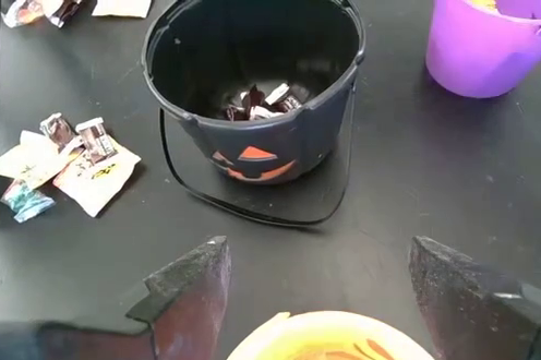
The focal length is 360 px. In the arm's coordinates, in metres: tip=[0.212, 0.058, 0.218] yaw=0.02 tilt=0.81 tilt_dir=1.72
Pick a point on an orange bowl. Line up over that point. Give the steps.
Orange bowl: pixel (321, 355)
Going straight down, the gripper lands at: (329, 305)
Offset right in the image ≈ -0.010 m
Offset up in the image ≈ -0.026 m
Image right, in the arm's axes = (cos(yaw), sin(yaw)) = (cos(0.02), sin(0.02)) = (1.000, 0.020)
Image up, in the arm's axes = (-sin(yaw), cos(yaw)) = (-0.020, 1.000)
Move = offset right · image right + offset up · image up = -0.010 · (1.000, 0.020) + (-0.026) · (-0.020, 1.000) = (-0.009, -0.026) m
Target = tip + move = (0.212, 0.058) + (-0.009, -0.026) = (0.203, 0.032) m
Distance to move = √((-0.009)² + (-0.026)²) = 0.028 m
Lined up before the move (within 0.02 m)? 0.028 ≥ 0.02, so no
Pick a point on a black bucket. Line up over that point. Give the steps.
Black bucket: pixel (254, 88)
Going straight down, the gripper lands at: (329, 305)
Offset right in the image ≈ -0.075 m
Offset up in the image ≈ 0.249 m
Image right, in the arm's axes = (cos(yaw), sin(yaw)) = (cos(0.02), sin(0.02)) = (1.000, 0.020)
Image up, in the arm's axes = (-sin(yaw), cos(yaw)) = (-0.020, 1.000)
Move = offset right · image right + offset up · image up = -0.075 · (1.000, 0.020) + 0.249 · (-0.020, 1.000) = (-0.080, 0.247) m
Target = tip + move = (0.212, 0.058) + (-0.080, 0.247) = (0.132, 0.305) m
Distance to move = √((-0.080)² + 0.247²) = 0.260 m
Lined up before the move (within 0.02 m)? 0.260 ≥ 0.02, so no
